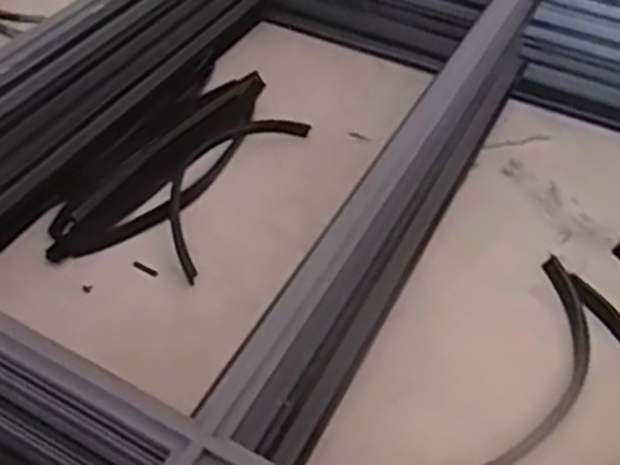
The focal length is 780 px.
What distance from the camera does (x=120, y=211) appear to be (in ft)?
4.30

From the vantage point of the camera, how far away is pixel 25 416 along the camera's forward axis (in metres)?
0.82

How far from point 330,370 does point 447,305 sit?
11.10 inches

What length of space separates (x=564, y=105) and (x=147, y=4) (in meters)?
0.85

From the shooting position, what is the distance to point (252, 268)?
4.041 ft

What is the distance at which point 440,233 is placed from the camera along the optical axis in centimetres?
125.2

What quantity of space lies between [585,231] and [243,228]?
1.947ft

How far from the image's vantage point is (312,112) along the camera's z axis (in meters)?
1.54

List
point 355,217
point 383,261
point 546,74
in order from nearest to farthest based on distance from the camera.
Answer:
point 355,217 → point 383,261 → point 546,74

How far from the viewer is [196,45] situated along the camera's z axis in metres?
1.56

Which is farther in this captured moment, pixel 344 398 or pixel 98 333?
pixel 98 333

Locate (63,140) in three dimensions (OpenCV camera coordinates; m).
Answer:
(-0.415, -0.154, 1.274)

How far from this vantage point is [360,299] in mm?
987

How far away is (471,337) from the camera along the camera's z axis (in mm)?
1166

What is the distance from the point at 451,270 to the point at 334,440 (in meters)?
0.34

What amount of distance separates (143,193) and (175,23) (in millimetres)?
369

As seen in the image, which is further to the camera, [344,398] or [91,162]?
[91,162]

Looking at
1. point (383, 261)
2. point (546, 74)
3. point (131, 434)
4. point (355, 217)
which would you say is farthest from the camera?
point (546, 74)

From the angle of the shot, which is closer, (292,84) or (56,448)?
(56,448)

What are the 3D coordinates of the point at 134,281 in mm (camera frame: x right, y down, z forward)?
(-277, 77, 1220)

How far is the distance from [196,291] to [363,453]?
35.6 cm

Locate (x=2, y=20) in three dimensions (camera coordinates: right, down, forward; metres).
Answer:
(-0.781, -0.538, 1.885)

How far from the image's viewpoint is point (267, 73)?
1.60 m
